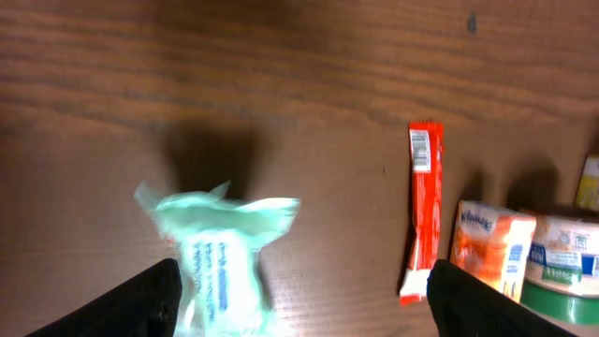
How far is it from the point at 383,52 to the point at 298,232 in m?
0.153

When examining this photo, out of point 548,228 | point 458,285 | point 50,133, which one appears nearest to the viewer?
point 458,285

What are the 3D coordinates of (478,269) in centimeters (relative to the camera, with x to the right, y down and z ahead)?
(14.0, 7.9, 23.8)

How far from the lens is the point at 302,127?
0.738 ft

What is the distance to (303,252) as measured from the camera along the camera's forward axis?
9.37 inches

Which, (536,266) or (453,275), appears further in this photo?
(536,266)

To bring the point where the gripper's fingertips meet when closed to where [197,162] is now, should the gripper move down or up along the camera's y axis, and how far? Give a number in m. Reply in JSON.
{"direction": "up", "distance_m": 0.038}

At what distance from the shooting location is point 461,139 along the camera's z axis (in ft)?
0.856

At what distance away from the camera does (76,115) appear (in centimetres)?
18.8

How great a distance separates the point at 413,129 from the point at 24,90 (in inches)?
10.45

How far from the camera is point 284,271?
0.774ft

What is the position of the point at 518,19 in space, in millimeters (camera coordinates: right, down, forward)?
(187, -130, 260)

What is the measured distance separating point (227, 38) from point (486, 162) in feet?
0.785

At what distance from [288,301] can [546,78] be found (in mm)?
303

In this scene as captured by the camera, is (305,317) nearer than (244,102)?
No

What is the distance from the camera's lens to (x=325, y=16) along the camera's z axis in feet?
0.718

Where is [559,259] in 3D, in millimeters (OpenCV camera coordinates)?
(202, 71, 236)

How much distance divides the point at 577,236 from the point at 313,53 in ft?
0.796

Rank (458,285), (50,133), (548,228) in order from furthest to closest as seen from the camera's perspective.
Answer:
(548,228) → (50,133) → (458,285)

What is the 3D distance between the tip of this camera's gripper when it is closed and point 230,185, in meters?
0.134

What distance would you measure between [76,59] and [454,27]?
0.274m

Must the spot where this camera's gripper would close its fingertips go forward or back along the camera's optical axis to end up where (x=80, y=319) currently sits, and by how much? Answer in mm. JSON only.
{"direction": "back", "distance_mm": 35}

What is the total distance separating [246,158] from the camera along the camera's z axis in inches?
8.58

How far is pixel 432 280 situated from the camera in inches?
3.67

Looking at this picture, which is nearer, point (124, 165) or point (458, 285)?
point (458, 285)

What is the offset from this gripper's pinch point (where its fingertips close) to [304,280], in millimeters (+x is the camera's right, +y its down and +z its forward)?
(3, 55, 146)

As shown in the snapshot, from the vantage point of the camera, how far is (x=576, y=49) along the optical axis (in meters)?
0.280
